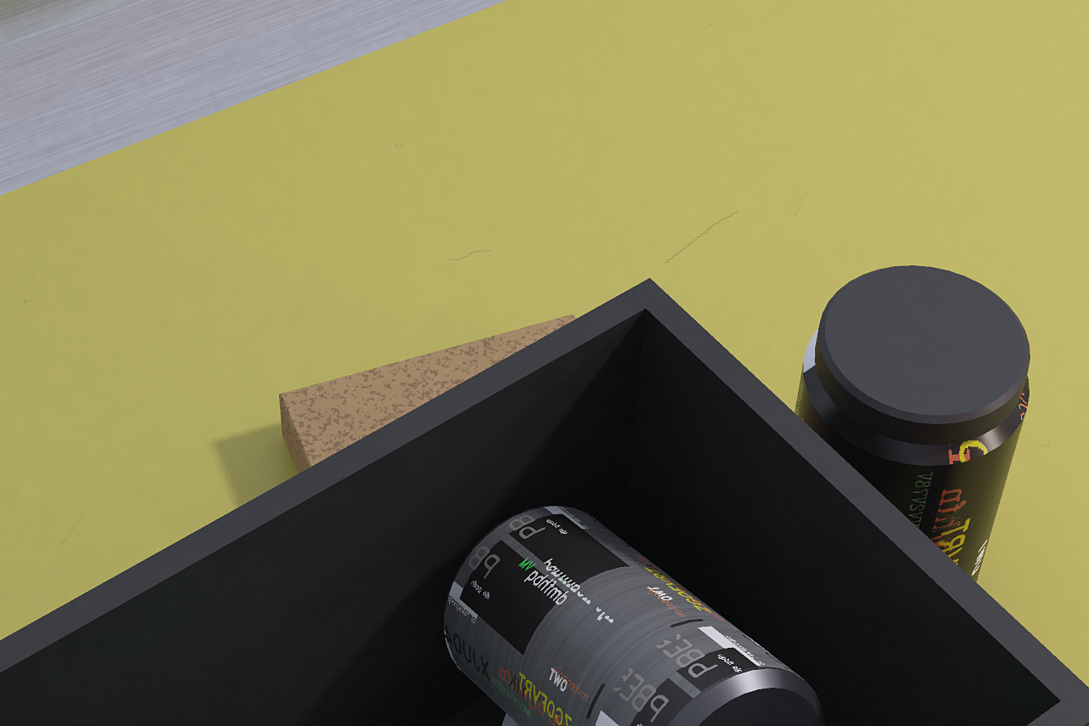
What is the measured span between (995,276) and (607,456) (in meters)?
0.27

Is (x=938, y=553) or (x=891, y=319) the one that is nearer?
(x=938, y=553)

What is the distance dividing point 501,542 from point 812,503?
0.331ft

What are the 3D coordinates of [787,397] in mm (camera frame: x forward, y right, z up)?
(948, 97, -14)

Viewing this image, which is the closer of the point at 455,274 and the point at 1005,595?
the point at 1005,595

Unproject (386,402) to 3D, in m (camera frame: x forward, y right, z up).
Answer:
(0.906, -0.060, -0.015)

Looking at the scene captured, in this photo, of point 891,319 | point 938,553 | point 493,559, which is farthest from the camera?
point 891,319

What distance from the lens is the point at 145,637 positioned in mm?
685

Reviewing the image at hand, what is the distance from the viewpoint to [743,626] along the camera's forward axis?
31.26 inches

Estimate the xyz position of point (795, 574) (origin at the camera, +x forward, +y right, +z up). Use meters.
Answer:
(0.747, 0.079, -0.067)

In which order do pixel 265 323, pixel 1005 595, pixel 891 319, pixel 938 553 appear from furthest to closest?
pixel 265 323 → pixel 1005 595 → pixel 891 319 → pixel 938 553

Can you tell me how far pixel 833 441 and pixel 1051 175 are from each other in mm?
290

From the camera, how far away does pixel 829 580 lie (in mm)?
732

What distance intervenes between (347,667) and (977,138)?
1.400 ft

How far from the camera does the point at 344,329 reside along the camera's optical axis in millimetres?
964

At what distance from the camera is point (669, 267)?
3.258ft

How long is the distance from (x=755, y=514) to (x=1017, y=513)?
0.655ft

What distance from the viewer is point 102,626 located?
2.193ft

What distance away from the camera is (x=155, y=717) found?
717mm

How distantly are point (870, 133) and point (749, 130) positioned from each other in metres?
0.05

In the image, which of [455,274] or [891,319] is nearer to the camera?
[891,319]

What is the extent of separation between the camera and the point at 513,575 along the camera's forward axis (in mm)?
738

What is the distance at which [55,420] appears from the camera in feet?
3.05
